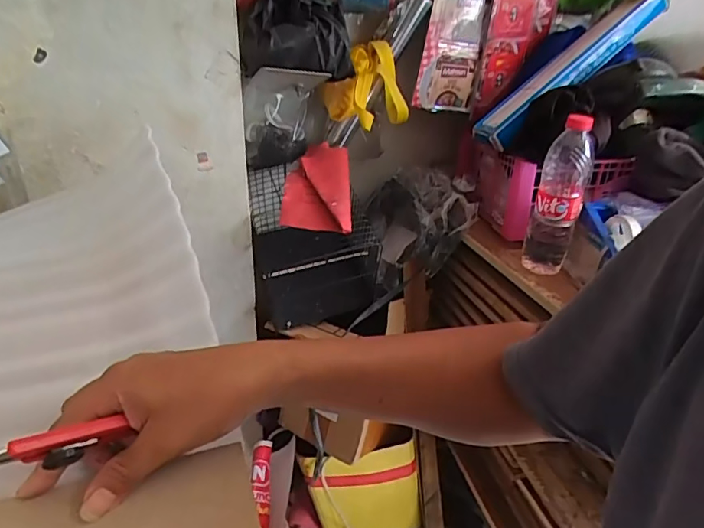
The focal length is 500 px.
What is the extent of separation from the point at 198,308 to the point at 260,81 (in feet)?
1.47

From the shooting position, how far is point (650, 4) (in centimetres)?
80.4

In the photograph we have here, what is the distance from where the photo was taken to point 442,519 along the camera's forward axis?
1.16 metres

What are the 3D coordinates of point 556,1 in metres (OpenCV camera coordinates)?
(0.353, -0.453, 0.869)

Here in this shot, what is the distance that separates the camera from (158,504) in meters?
0.33

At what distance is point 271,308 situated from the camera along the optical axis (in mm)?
919

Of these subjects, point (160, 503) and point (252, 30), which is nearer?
point (160, 503)

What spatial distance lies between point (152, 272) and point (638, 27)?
0.85 meters

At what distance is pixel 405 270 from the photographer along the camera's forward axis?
33.06 inches

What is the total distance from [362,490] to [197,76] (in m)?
0.84

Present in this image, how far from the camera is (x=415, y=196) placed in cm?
89.1

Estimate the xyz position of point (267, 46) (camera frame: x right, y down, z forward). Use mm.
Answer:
(-119, -305, 706)

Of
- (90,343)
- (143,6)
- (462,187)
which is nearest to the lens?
(90,343)

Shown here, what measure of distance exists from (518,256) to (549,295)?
0.359ft

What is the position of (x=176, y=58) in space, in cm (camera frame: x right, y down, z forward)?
(-22.4, -26.2, 64.2)

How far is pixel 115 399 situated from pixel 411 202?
0.70 meters

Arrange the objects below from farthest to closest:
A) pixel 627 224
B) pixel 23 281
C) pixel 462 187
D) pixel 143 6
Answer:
pixel 462 187
pixel 627 224
pixel 143 6
pixel 23 281

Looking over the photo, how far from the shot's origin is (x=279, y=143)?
2.813 ft

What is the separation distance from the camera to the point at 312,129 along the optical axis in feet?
3.09

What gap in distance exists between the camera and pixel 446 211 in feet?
2.75

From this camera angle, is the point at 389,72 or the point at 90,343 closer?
the point at 90,343

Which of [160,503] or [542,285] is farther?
[542,285]

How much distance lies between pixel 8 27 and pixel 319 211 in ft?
1.45
